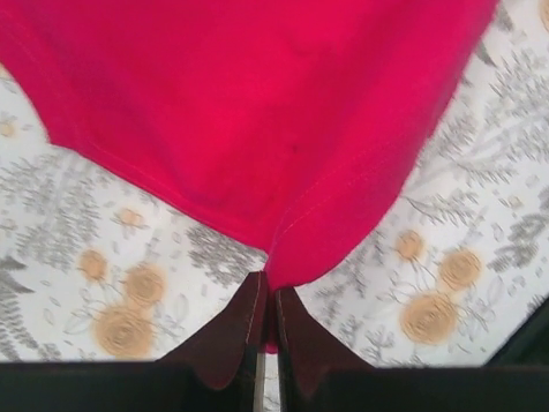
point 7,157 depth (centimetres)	30.6
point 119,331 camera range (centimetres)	32.7
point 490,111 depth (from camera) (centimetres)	28.7
